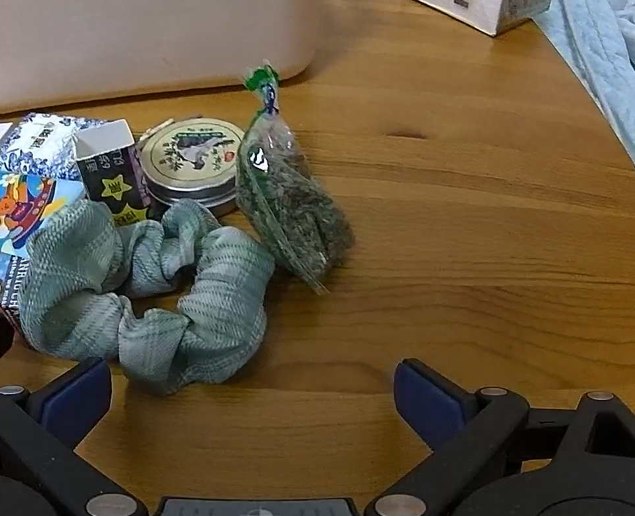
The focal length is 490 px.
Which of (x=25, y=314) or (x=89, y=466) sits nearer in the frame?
(x=89, y=466)

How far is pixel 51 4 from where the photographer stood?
0.202 m

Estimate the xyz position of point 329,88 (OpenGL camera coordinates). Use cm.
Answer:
(0.9, 10.4, -28.9)

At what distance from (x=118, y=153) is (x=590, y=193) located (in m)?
0.241

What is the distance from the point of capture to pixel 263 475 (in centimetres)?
14.9

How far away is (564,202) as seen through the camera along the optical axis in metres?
0.238

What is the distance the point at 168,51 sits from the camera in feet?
0.803

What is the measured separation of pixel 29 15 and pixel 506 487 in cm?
27.9

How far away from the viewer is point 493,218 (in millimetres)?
227

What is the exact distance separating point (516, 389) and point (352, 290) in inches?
3.02

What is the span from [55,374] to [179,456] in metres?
0.060

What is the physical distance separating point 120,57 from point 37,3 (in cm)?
5.8

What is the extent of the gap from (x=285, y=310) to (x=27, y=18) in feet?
0.671

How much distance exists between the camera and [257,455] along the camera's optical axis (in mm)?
153

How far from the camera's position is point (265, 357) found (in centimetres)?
17.6

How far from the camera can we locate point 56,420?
9.2 centimetres

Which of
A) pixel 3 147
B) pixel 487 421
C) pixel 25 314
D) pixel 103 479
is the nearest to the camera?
pixel 103 479

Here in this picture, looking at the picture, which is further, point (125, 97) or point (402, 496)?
point (125, 97)

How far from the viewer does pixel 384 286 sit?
0.199 m

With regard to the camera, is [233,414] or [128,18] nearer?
[233,414]

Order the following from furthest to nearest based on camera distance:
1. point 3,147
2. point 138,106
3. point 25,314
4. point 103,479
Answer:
point 138,106, point 3,147, point 25,314, point 103,479

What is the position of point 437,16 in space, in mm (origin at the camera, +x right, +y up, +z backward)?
(107, 204, -373)

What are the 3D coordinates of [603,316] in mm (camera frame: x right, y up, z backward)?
(131, -26, -195)
